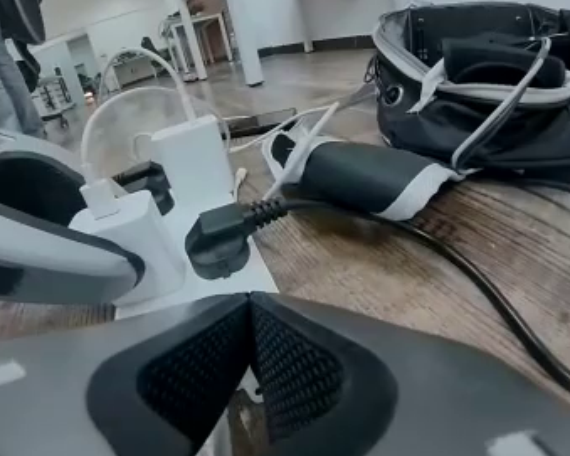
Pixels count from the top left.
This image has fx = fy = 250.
Point (103, 194) has a depth from the camera of 10.4cm.
As far as I can tell, point (439, 226) is 18.4cm from the camera.
In camera coordinates, point (66, 137) has a depth of 89.8cm.
The estimated depth of point (58, 286) from the camera is 8.1cm.
From where the picture was taken, point (448, 320) is about 13.2cm away.
